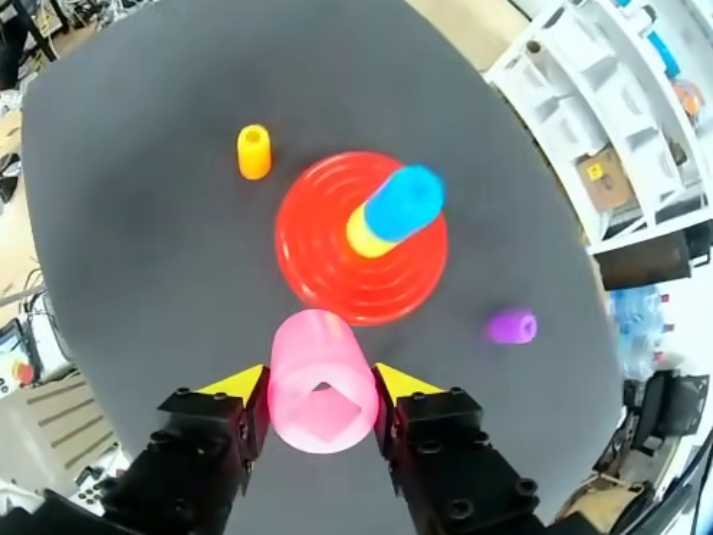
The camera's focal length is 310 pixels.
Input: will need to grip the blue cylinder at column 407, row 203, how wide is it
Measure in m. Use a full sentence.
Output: A grasp on the blue cylinder at column 407, row 203 requires a jaw opening of about 0.038 m.
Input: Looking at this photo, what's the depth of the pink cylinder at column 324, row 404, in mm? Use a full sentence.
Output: Measured from the camera, the pink cylinder at column 324, row 404 is 83 mm away.
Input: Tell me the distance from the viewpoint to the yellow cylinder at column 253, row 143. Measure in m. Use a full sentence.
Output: The yellow cylinder at column 253, row 143 is at a depth of 0.256 m.
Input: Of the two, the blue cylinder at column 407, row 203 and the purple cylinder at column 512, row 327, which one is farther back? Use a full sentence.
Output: In terms of distance to the camera, between the blue cylinder at column 407, row 203 and the purple cylinder at column 512, row 327 the larger belongs to the purple cylinder.
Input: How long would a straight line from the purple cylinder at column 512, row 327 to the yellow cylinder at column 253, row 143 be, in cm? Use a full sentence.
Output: Taking depth into account, the purple cylinder at column 512, row 327 and the yellow cylinder at column 253, row 143 are 32.3 cm apart.
